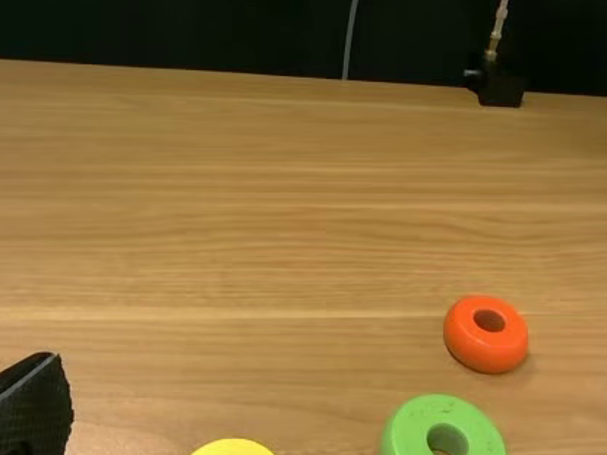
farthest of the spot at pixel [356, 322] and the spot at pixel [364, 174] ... The spot at pixel [364, 174]
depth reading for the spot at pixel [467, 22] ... 0.663m
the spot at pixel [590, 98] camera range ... 0.637m
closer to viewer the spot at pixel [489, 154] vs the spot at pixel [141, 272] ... The spot at pixel [141, 272]
